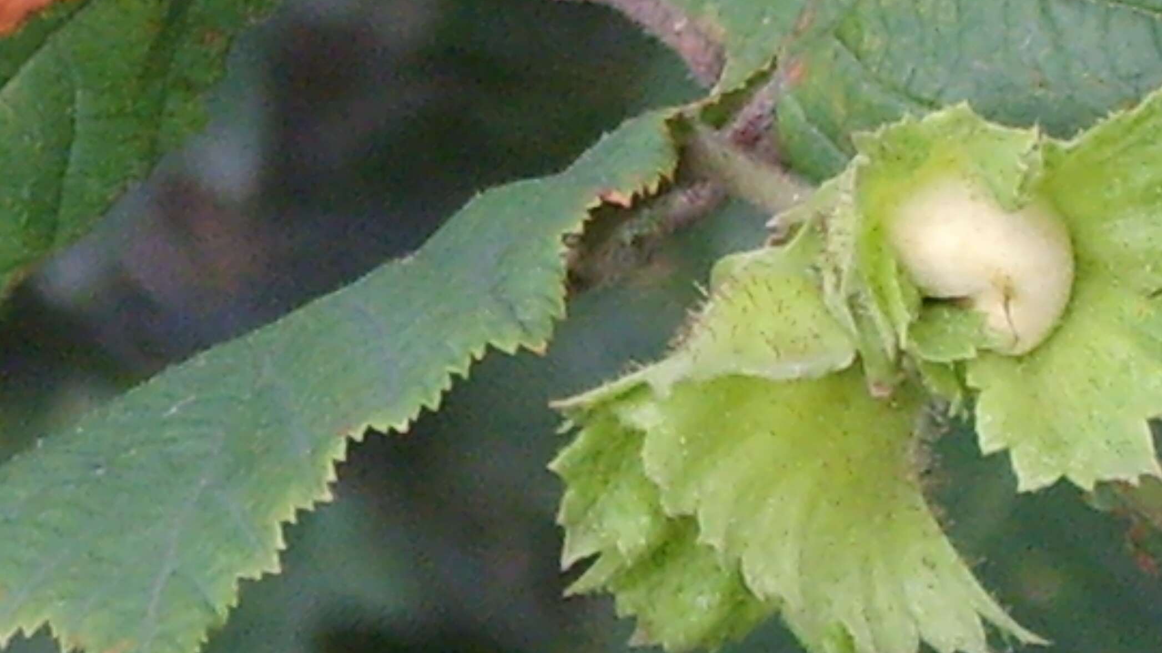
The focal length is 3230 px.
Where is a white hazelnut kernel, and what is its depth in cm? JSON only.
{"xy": [988, 257], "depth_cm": 21.4}
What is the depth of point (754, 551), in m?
0.221
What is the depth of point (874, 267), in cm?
21.5
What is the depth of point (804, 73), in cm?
24.3
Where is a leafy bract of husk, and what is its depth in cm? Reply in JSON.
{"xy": [880, 371], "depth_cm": 21.9}
